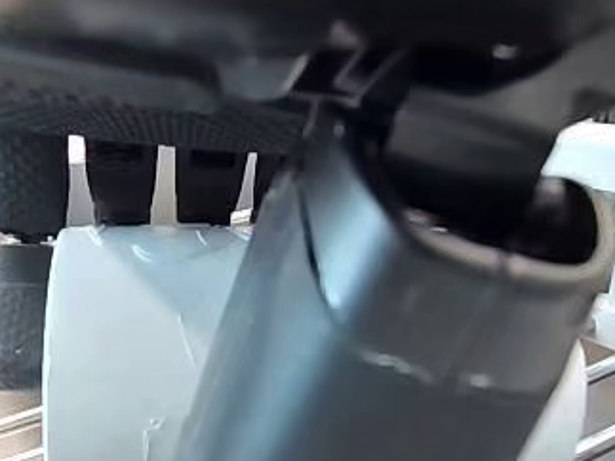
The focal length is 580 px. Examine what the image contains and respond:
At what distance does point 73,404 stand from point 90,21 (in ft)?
0.211

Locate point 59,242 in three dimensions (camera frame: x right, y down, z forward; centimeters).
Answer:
(-4.7, 0.2, 10.4)

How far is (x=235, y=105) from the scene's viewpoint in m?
0.071

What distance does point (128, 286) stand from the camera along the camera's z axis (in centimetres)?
10.0

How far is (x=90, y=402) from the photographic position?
0.090m

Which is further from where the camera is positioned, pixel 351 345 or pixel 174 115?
pixel 174 115

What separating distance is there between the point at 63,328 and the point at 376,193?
0.211 feet

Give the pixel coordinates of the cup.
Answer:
(138, 395)

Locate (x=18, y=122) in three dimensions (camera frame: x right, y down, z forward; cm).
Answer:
(-4.1, -1.5, 7.9)

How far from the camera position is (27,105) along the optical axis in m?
0.072

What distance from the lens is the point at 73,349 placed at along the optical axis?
0.298 feet

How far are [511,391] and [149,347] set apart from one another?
5.9cm

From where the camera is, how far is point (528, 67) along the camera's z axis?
58mm

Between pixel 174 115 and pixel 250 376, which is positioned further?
pixel 174 115

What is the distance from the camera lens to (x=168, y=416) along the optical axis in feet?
0.302

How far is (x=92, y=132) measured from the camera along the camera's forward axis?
0.086 meters

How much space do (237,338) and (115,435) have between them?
4.3cm

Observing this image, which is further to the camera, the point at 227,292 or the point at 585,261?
the point at 227,292
